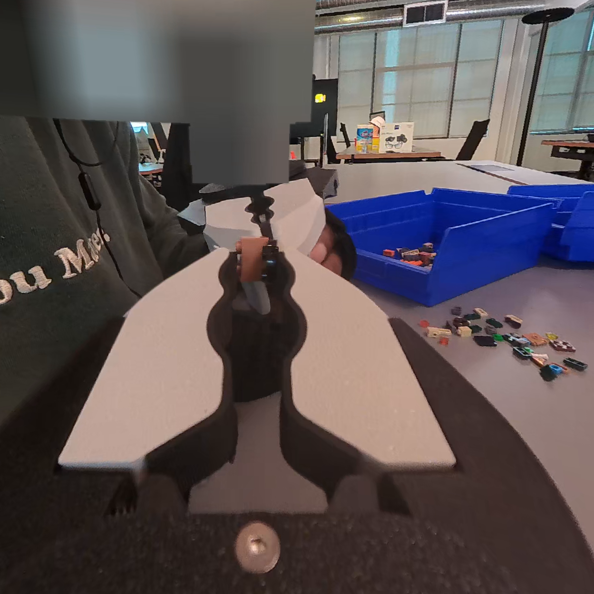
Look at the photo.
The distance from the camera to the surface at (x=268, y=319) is 382 millimeters.
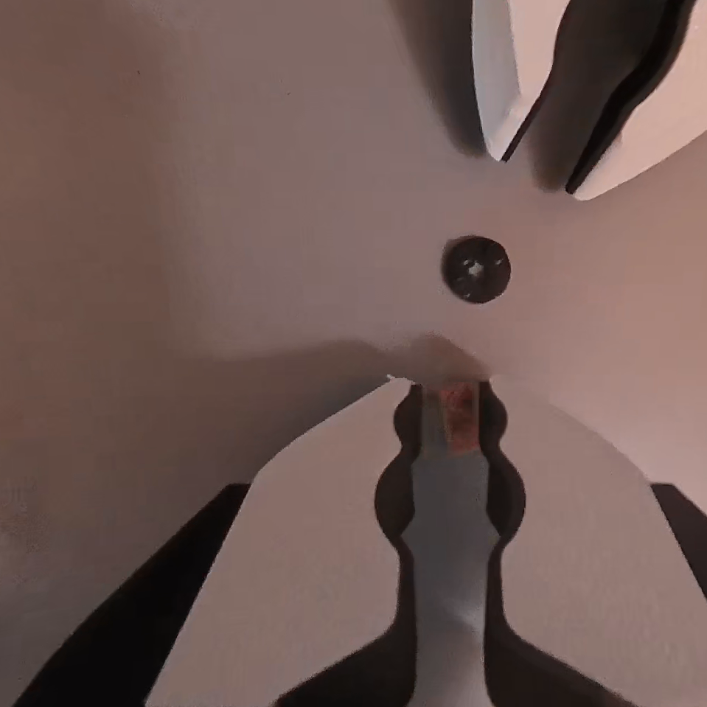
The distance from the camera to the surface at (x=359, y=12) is 154 millimeters.
